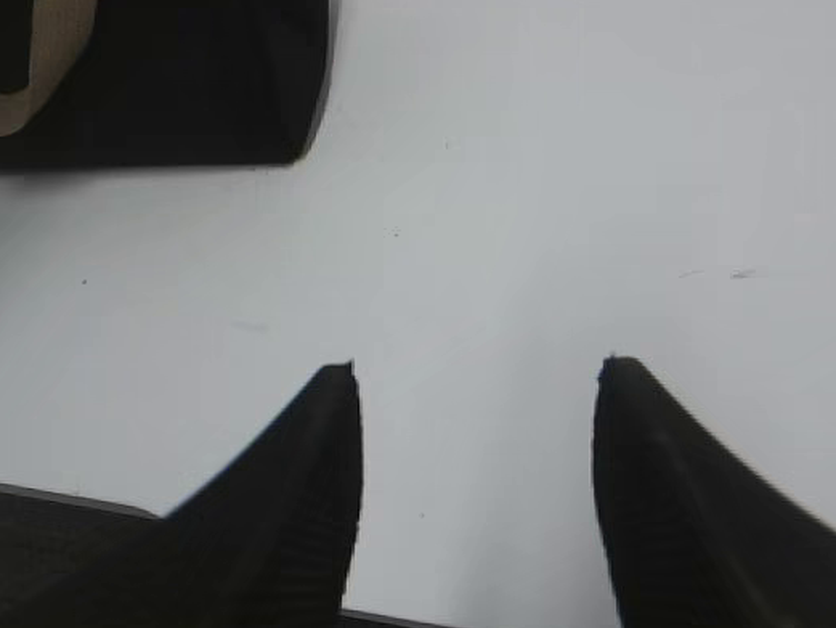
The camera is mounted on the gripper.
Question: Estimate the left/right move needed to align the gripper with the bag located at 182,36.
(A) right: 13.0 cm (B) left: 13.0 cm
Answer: (B)

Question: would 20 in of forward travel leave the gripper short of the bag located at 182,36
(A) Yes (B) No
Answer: (B)

